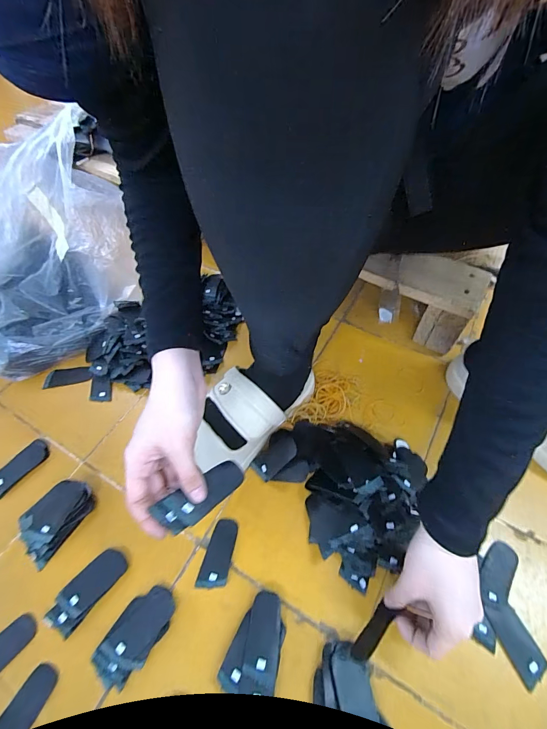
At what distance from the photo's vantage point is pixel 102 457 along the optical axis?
473mm

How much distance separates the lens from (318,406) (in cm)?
48.6

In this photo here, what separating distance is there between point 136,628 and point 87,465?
206mm

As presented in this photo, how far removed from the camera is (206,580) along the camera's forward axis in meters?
0.39

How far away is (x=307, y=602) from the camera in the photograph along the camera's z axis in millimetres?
372

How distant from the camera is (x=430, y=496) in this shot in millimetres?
308

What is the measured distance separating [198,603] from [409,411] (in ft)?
1.19

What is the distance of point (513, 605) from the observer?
0.36 meters

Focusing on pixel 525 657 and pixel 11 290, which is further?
pixel 11 290

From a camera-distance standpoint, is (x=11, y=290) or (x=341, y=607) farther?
(x=11, y=290)

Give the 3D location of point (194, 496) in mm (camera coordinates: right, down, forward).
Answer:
(-71, 119, 310)

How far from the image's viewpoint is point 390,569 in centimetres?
37.1

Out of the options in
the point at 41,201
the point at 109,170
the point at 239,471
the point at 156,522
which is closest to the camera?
the point at 156,522

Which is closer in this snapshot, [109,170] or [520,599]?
[520,599]

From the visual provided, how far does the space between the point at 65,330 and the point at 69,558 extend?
0.32 m

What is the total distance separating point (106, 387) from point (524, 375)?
0.52 m

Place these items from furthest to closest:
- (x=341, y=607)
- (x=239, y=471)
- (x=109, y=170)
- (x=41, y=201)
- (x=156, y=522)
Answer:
(x=109, y=170) → (x=41, y=201) → (x=341, y=607) → (x=239, y=471) → (x=156, y=522)

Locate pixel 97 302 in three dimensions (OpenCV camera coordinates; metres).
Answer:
(-0.288, -0.102, 0.564)

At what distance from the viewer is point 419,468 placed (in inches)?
17.42

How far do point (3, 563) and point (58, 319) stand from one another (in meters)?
0.34

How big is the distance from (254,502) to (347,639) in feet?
0.55

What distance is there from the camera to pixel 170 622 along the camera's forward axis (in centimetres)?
36.4

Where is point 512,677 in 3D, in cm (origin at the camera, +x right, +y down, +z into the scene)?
(23.1, 30.2, 33.2)
